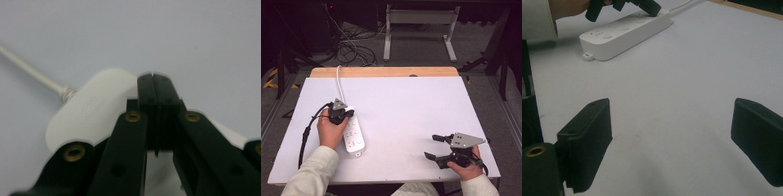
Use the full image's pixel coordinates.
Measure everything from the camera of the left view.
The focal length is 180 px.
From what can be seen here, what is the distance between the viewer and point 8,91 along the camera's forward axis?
0.162 meters

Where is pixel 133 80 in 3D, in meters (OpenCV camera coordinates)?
(0.002, -0.012, 0.119)

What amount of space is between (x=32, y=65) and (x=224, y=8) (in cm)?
21.7

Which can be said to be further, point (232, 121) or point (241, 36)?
point (241, 36)

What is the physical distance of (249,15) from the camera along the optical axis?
188mm

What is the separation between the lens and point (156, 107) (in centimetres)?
8.1

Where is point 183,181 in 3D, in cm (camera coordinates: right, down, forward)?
(2.2, 3.4, 7.2)

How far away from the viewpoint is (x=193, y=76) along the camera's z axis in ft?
0.505

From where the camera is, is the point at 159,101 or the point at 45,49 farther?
the point at 45,49

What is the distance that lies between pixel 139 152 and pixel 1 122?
13.8 centimetres

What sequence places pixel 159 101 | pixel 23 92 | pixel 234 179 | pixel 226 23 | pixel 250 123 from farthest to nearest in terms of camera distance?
pixel 226 23
pixel 23 92
pixel 250 123
pixel 159 101
pixel 234 179

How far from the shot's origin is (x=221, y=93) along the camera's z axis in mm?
143

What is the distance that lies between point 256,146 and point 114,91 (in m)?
0.081

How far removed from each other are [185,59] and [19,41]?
0.175 m

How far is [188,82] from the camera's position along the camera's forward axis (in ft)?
0.495

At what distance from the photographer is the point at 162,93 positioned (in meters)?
0.088

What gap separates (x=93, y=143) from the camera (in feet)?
0.324

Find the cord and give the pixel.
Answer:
(20, 62)
